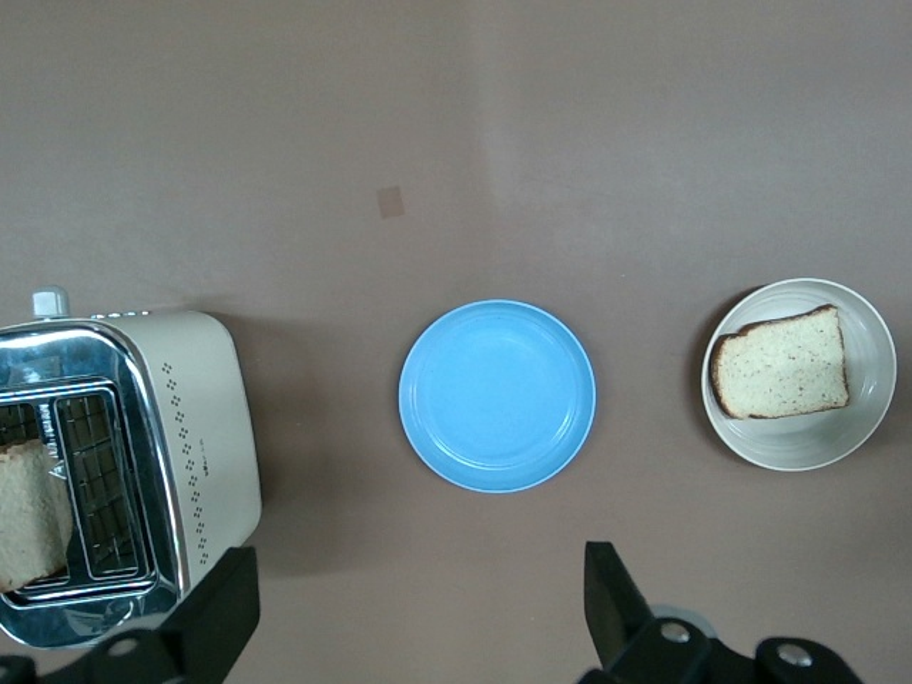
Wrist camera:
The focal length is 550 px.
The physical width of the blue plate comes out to 7.8 inches.
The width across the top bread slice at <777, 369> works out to 5.4 inches.
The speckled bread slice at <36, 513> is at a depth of 16.1 inches.
